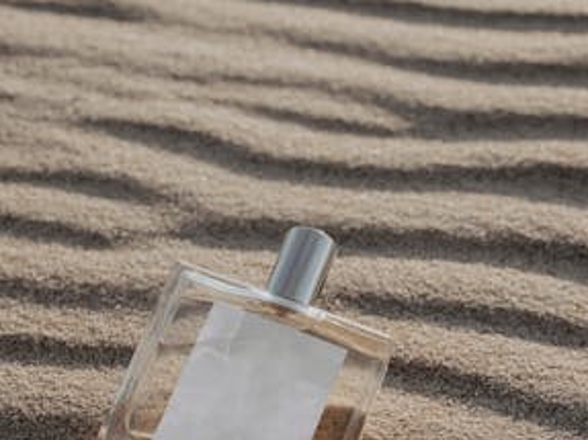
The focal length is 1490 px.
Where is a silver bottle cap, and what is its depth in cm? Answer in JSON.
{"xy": [302, 265], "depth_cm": 51.5}
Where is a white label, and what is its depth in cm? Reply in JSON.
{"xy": [250, 396], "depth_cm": 50.1}
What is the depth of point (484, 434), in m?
0.538
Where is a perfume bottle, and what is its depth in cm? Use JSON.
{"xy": [244, 396], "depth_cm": 50.1}
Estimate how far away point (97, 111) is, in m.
0.663
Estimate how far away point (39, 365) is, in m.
0.559
